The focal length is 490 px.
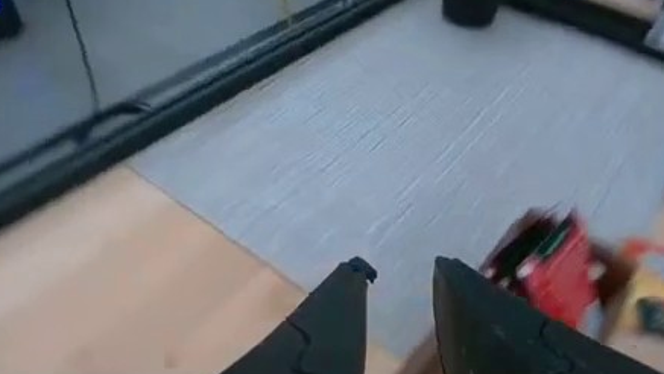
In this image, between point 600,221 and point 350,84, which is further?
point 350,84

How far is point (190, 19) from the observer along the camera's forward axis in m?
2.250

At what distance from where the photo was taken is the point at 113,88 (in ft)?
6.145

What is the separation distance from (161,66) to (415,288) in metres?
1.891

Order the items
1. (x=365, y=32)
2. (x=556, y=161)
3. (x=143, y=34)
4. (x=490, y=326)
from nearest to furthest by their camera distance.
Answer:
(x=490, y=326) → (x=556, y=161) → (x=365, y=32) → (x=143, y=34)

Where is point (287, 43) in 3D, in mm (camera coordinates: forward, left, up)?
(520, 46, 151)

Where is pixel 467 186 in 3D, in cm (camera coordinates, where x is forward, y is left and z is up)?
(40.2, -11.2, 0.1)

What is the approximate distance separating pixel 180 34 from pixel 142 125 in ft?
6.268

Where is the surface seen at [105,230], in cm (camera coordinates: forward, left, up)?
(35.8, 16.2, -3.1)

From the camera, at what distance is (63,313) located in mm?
311

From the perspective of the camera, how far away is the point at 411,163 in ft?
1.373

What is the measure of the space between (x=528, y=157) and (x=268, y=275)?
251 mm

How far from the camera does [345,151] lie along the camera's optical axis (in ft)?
1.399

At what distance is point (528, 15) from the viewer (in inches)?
24.18

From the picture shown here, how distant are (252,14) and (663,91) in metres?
2.045

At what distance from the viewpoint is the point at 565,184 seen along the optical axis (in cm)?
40.7

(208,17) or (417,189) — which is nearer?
(417,189)

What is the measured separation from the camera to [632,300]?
0.330 meters

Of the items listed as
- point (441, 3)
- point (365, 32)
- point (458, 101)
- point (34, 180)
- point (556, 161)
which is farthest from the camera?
point (441, 3)

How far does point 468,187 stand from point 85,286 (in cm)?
29.0

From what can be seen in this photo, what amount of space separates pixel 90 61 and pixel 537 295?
2.134 metres

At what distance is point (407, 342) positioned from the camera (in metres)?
0.305

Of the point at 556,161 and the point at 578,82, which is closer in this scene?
the point at 556,161
